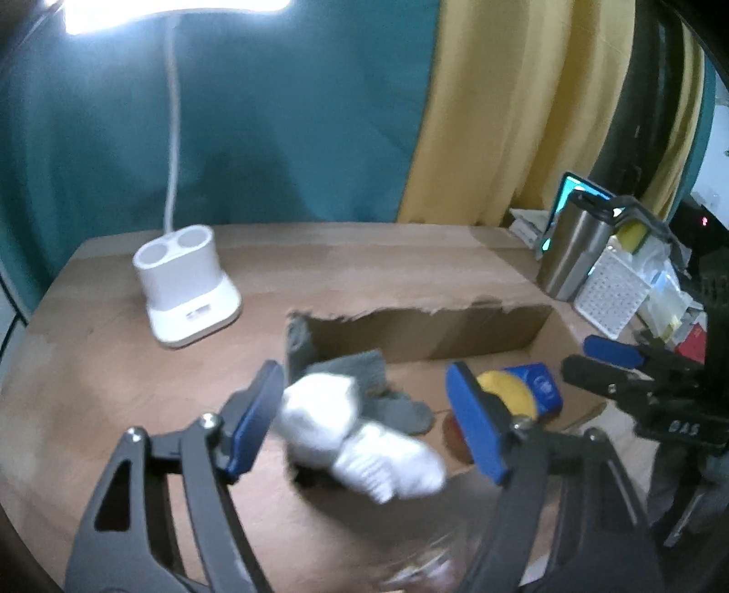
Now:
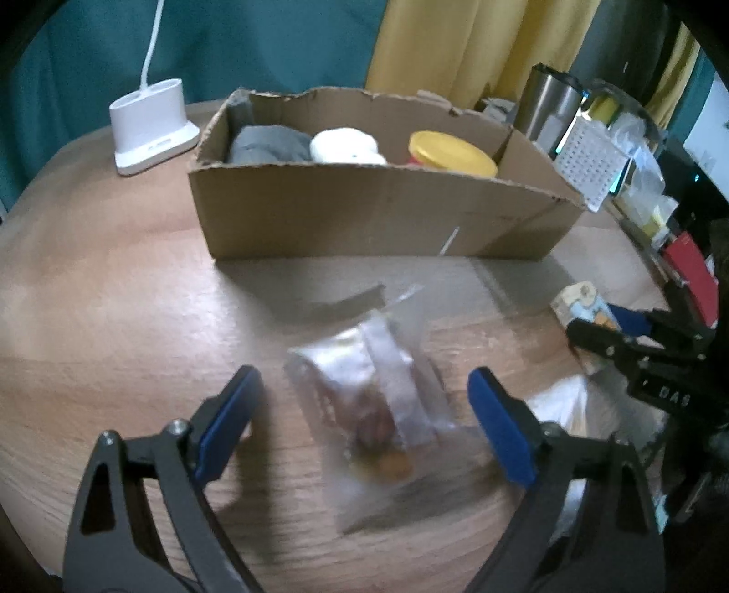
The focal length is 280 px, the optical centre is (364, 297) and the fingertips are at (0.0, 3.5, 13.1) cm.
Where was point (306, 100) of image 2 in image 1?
[363, 320]
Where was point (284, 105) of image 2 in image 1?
[341, 326]
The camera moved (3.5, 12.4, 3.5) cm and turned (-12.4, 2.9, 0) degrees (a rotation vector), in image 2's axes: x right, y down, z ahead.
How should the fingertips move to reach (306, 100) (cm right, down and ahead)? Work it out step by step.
In image 1: (363, 320)
Lens distortion: too large to triangulate
Depth ≈ 17.2 cm
Right of the camera ≈ -4.4 cm
Down from the camera ≈ -15.1 cm
From the fingertips = (right, down, depth) - fingertips = (-4.4, -15.1, 17.2) - (0.0, 3.5, 13.1) = (-4.4, -18.6, 4.1) cm
Would the fingertips close on that exact spot? no
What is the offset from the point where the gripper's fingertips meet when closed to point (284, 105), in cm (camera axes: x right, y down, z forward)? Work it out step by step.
In image 1: (341, 326)
Lens distortion: too large to triangulate
Depth ≈ 17.1 cm
Right of the camera ≈ -6.1 cm
Down from the camera ≈ -14.7 cm
From the fingertips = (right, down, depth) - fingertips = (-6.1, -14.7, 17.1) - (0.0, 3.5, 13.1) = (-6.1, -18.2, 4.0) cm
Would the fingertips close on that exact spot? no
